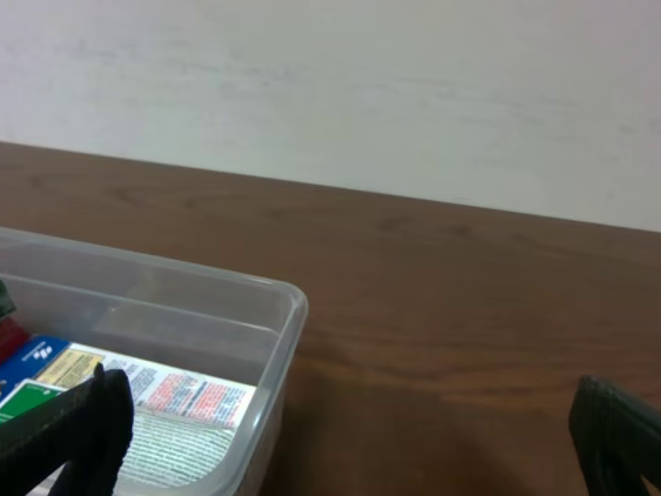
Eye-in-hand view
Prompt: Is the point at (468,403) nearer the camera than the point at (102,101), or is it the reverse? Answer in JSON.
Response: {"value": "point at (468,403)"}

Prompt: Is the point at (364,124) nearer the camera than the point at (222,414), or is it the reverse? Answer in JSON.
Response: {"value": "point at (222,414)"}

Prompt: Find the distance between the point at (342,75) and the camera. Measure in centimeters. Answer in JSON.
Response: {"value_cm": 53.7}

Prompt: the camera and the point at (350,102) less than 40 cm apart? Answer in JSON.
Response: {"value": false}

